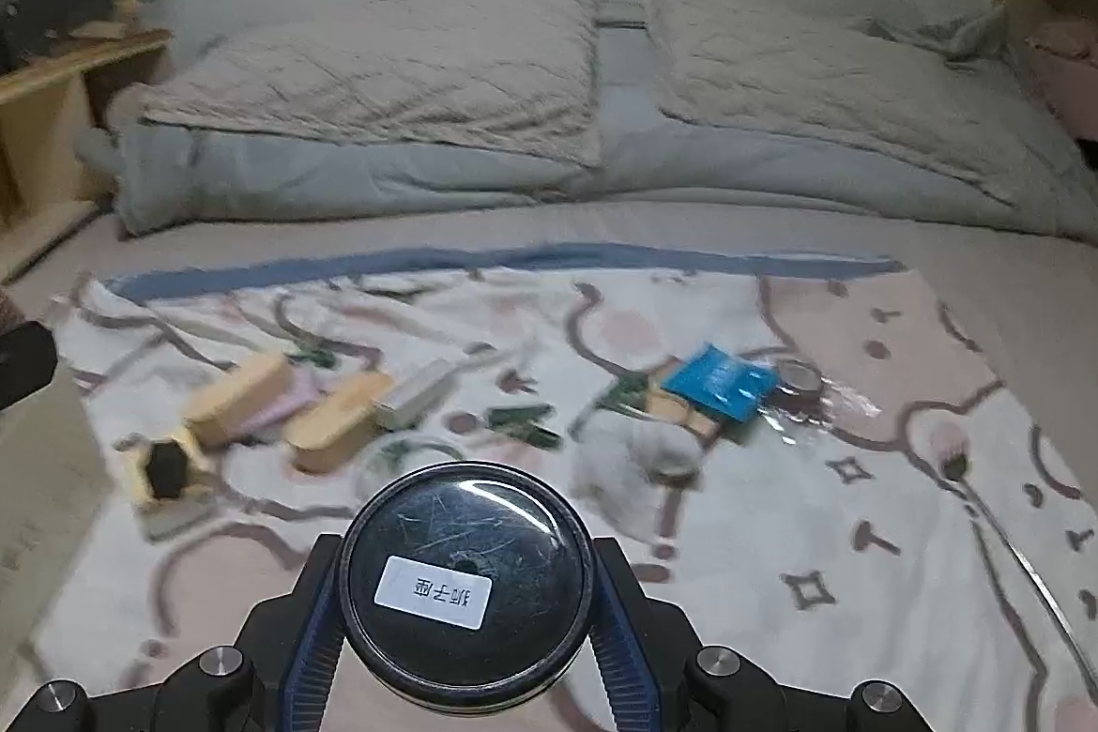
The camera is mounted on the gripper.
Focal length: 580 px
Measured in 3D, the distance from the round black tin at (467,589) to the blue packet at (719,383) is 31.3 centimetres.
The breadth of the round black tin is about 4.5 centimetres.
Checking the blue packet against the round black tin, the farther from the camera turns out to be the blue packet.
